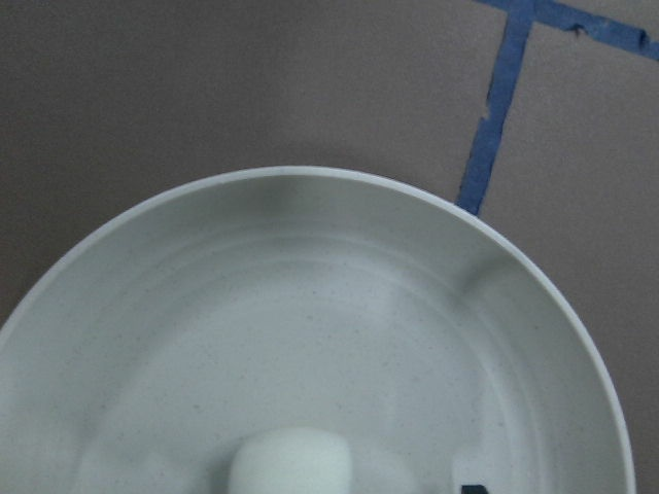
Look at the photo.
1. In this image, is point (x=151, y=387) over 26 centimeters away from the camera? Yes or no?
No.
2. In this image, is the plate near (x=309, y=175) over 32 centimeters away from the camera? Yes or no?
No.
3. In this image, is point (x=643, y=413) over 8.2 centimeters away from the camera? Yes or no?
Yes.
4. In this image, is point (x=91, y=361) over 6.8 centimeters away from the camera? Yes or no?
Yes.
5. In this image, is point (x=455, y=67) over 39 centimeters away from the camera? Yes or no?
No.
6. In this image, is point (x=249, y=79) over 10 centimeters away from the camera? Yes or no?
Yes.
7. what is distance of point (x=68, y=135) to the camera
[cm] Round it.
17 centimeters.
